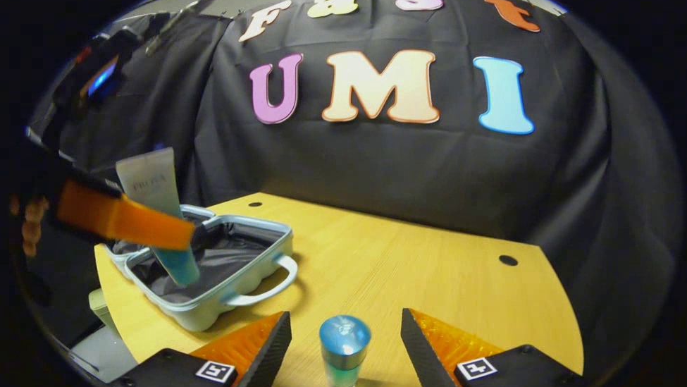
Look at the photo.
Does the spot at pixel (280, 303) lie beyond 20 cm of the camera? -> yes
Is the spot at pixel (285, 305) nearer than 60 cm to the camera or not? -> yes
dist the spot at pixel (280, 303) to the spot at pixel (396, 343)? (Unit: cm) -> 21 cm
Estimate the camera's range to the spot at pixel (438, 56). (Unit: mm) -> 582 mm
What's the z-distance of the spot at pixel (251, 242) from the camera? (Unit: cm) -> 50 cm
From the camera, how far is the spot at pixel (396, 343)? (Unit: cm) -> 25 cm
